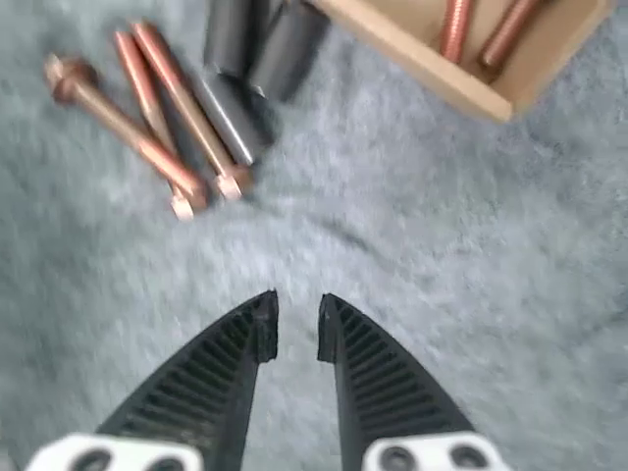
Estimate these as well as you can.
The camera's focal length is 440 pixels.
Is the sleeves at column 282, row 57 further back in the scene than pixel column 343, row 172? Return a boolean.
False
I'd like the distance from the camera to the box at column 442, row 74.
153 mm
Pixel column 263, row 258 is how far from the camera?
213 mm
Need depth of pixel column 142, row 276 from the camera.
218 mm
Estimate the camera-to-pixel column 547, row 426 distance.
225 mm
